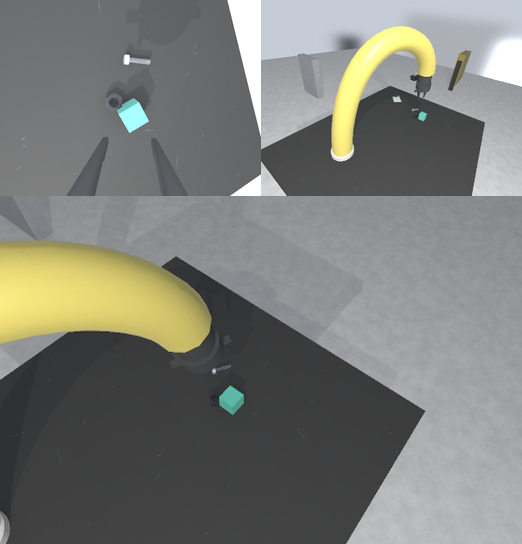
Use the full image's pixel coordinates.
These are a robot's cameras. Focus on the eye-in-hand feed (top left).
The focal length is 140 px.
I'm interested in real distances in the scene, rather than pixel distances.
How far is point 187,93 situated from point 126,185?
0.211 meters

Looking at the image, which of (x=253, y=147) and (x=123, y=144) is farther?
(x=253, y=147)

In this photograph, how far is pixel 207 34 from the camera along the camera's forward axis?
9.64 inches

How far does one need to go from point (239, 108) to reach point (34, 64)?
1.269 feet

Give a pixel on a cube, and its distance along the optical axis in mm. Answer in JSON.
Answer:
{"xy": [132, 115], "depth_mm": 205}

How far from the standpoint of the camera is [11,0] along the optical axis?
177 millimetres

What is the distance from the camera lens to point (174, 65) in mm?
242

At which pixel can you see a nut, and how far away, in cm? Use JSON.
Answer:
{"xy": [115, 106], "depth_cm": 22.2}

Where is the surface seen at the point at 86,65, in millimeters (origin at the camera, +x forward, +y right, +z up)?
(211, -69, 49)

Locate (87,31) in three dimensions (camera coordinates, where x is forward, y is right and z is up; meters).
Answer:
(0.203, -0.063, 0.098)

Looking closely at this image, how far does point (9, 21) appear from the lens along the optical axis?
18.0cm

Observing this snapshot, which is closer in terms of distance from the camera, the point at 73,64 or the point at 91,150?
the point at 73,64

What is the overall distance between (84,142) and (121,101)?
9.4 cm

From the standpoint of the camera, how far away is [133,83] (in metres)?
0.232

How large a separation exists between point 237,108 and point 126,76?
0.249 meters

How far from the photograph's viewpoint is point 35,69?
0.197 m

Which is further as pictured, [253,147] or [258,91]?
[258,91]

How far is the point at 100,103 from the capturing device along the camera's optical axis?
226mm

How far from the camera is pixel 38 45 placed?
7.58 inches

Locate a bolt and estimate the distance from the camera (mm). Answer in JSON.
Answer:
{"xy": [135, 60], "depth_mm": 215}
